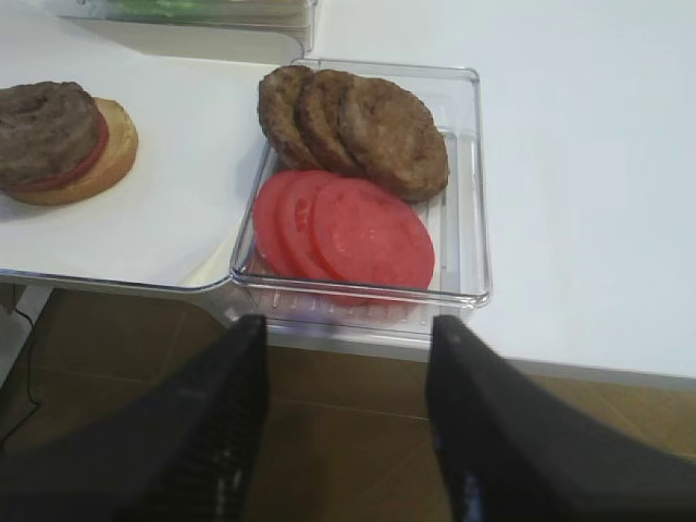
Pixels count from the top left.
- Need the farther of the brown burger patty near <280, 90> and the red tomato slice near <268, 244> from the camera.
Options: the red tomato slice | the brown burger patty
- the brown burger patty
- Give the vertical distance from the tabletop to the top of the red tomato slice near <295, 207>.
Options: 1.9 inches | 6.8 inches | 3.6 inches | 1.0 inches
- 1.9 inches
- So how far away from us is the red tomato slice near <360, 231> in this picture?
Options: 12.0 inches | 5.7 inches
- 12.0 inches
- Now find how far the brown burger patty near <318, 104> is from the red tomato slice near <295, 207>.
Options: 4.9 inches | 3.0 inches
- 3.0 inches
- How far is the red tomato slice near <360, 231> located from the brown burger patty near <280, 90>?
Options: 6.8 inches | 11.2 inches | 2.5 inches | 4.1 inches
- 4.1 inches
